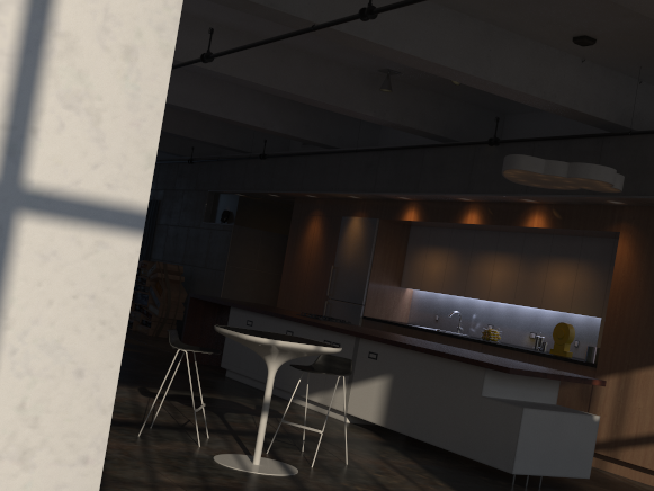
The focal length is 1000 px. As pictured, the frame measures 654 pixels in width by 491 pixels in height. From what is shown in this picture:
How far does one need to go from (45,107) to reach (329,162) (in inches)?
523

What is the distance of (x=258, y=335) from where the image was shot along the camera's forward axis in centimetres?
701

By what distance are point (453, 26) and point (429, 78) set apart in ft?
9.21

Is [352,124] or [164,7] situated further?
[352,124]

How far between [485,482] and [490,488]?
0.23 m

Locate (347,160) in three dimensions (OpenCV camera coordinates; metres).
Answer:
(0.29, -1.20, 14.22)

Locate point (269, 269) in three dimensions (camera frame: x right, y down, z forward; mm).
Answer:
(-1003, 427, 17419)

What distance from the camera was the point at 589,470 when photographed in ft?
28.0

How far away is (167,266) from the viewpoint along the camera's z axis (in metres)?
17.7

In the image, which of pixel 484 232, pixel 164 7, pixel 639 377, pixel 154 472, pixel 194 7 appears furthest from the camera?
pixel 484 232

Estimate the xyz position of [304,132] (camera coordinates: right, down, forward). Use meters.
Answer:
(-0.33, -1.67, 14.86)

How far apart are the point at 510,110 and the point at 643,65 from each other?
3210 mm

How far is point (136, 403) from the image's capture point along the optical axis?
9.17 metres

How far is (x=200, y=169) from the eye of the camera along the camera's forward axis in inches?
732

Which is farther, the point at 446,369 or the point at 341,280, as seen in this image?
the point at 341,280

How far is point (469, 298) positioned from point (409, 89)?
2.99 meters

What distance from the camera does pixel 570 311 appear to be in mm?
11472

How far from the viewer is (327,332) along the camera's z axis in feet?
35.6

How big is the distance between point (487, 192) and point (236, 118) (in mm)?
4367

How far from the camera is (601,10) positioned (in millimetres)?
8245

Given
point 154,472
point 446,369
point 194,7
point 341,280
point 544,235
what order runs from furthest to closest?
1. point 341,280
2. point 544,235
3. point 194,7
4. point 446,369
5. point 154,472

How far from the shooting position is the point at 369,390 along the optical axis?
997cm

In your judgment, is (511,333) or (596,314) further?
(511,333)
